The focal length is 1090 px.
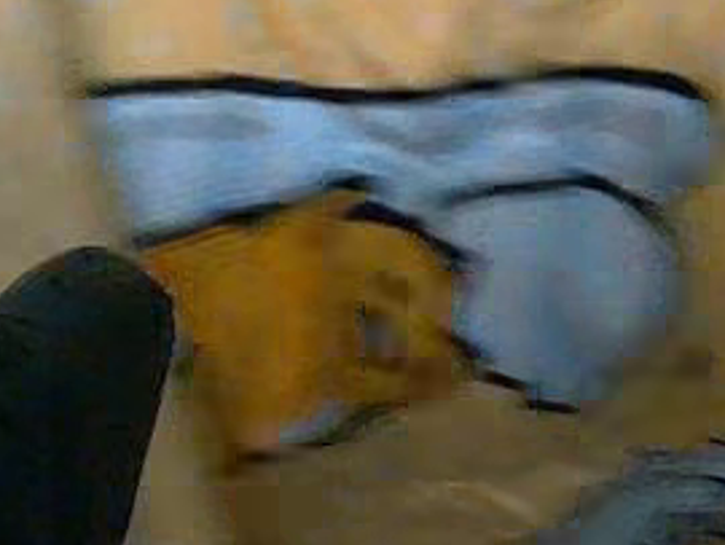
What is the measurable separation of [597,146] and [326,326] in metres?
0.114

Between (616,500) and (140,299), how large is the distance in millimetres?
407

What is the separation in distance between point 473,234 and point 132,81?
4.84 inches

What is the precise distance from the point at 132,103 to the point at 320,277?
8.5 cm

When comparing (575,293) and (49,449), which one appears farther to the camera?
(575,293)

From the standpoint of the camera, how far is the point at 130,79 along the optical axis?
0.355 meters

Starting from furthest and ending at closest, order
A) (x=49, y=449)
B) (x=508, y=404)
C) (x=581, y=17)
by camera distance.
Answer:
(x=508, y=404), (x=581, y=17), (x=49, y=449)

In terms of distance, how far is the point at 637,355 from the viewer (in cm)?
39.4

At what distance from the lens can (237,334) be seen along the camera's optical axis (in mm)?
385

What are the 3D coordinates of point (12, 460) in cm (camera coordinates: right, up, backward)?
(-2.2, -1.2, -7.2)

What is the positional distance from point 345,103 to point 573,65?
0.075 meters

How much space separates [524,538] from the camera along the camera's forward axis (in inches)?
19.13

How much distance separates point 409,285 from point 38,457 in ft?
1.000

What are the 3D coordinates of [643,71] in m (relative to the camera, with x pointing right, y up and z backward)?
(0.089, 0.064, -0.336)

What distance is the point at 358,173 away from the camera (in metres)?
0.357

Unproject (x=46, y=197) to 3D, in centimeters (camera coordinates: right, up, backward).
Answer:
(-10.1, 2.4, -35.4)

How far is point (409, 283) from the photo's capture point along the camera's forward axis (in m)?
0.376

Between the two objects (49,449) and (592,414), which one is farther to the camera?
(592,414)

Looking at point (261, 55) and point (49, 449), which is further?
point (261, 55)

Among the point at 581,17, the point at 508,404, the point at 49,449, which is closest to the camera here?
the point at 49,449

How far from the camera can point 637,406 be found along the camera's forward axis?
416 mm

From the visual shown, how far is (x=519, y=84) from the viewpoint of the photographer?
342mm

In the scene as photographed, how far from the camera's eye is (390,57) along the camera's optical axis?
345mm
